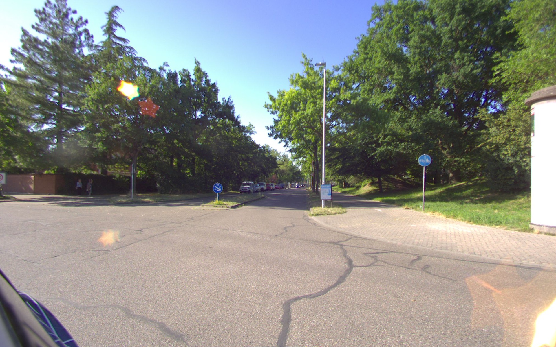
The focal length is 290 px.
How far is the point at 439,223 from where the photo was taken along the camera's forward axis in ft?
35.6

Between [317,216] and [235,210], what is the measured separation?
4.69 metres

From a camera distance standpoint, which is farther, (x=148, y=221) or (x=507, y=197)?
(x=507, y=197)

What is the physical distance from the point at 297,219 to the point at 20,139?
2264 cm

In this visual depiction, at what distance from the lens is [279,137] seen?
929 inches

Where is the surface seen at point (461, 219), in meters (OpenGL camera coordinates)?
(7.41, -1.81, -11.39)

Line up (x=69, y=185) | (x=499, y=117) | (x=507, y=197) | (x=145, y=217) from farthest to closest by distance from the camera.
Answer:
(x=69, y=185)
(x=499, y=117)
(x=507, y=197)
(x=145, y=217)

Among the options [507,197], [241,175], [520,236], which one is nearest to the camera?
[520,236]

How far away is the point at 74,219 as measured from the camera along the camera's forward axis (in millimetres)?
11676

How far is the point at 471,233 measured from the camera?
8623mm

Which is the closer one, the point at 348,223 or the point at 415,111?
the point at 348,223

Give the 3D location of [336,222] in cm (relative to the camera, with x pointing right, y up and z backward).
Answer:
(260, -202, -1202)

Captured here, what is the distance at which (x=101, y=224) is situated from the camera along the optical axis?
9897 mm

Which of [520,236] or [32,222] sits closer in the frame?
[520,236]

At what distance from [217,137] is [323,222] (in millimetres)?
29376

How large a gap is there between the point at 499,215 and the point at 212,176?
37.0 m

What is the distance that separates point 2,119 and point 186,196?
16.0 m

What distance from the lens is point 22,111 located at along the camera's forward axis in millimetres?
25351

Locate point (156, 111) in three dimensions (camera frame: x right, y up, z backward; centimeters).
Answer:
(-971, 494, -2401)

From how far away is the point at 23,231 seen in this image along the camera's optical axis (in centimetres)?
839

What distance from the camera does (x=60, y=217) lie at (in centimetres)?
1229

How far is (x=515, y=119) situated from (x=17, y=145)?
117 feet

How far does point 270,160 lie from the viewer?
69.3m
